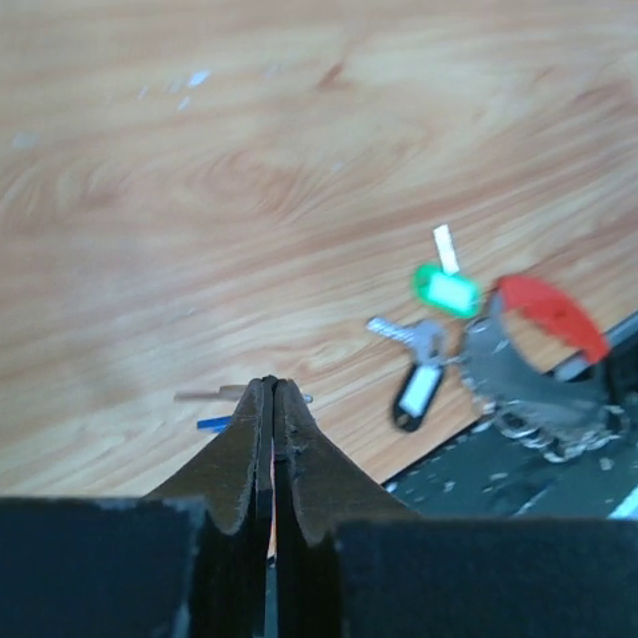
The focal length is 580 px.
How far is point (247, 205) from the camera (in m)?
0.258
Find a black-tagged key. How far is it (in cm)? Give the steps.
Position in the image: (426, 374)
Edge pixels: (400, 427), (430, 365)
Apparent size = sqrt((430 - 400)**2 + (427 - 365)**2) = 69 px
True size ~ 3.8 cm
Depth = focal length * true size / apparent size = 580 * 3.8 / 69 = 31.9 cm
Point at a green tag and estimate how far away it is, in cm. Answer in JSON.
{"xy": [445, 291], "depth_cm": 31.8}
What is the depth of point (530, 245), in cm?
36.7
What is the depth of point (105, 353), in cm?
22.4
